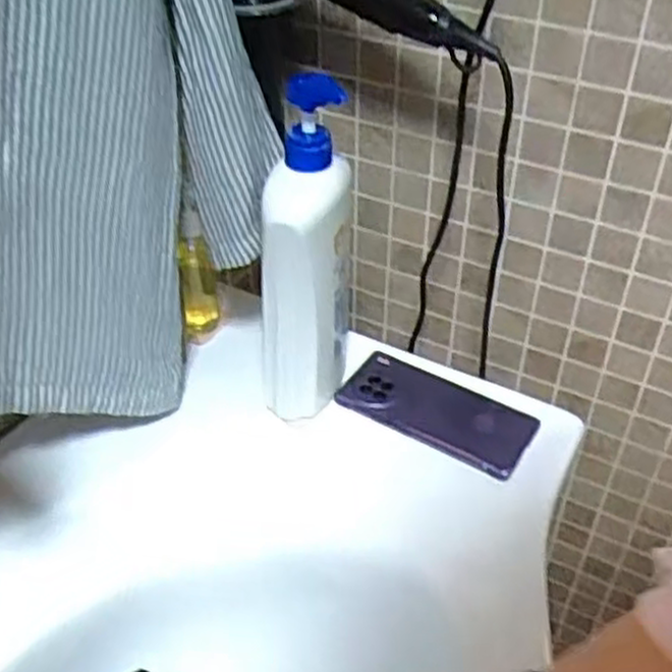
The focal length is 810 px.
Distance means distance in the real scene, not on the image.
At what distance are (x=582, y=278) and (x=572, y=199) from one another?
0.085 m

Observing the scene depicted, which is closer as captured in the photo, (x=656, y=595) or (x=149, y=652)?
(x=656, y=595)

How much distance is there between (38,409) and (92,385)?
0.044 m

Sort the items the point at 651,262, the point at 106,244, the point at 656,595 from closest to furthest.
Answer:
the point at 656,595
the point at 106,244
the point at 651,262

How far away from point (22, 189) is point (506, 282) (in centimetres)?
47.8

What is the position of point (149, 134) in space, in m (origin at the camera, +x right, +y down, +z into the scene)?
(-0.134, -0.145, 0.586)

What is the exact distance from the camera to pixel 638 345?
2.594 feet

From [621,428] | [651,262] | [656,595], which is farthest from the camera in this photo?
[621,428]

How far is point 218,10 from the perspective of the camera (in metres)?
0.563

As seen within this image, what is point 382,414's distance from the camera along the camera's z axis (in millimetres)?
705

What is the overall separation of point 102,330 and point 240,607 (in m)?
0.238

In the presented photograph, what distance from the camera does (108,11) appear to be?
0.523 meters

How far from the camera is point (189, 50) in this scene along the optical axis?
0.577m

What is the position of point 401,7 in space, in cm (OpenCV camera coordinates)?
(5.1, -25.7, 63.1)

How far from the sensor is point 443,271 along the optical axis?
861 mm

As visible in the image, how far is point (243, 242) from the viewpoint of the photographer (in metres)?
0.667

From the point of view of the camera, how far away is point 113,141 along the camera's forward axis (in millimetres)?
565

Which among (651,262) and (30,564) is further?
(651,262)

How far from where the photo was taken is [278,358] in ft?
2.246

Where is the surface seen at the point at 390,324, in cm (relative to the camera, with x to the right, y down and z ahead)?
(6.4, -1.4, 94.8)

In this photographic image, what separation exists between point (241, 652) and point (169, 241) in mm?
319

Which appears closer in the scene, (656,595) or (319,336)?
(656,595)

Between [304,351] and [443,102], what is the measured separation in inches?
10.72
